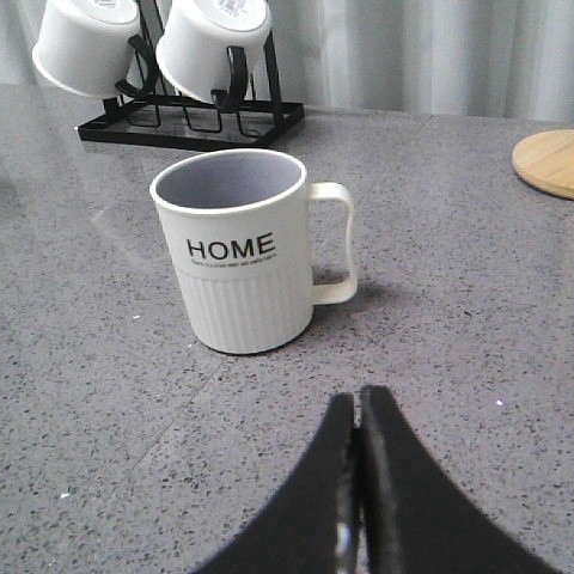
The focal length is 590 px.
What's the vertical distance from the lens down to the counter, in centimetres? around 22.4cm
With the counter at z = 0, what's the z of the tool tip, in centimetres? around 13.4cm
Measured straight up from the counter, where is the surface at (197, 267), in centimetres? around 6.2cm
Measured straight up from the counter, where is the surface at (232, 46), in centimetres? around 11.2cm
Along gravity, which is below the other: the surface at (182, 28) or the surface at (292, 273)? the surface at (292, 273)
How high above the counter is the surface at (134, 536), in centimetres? around 0.0cm
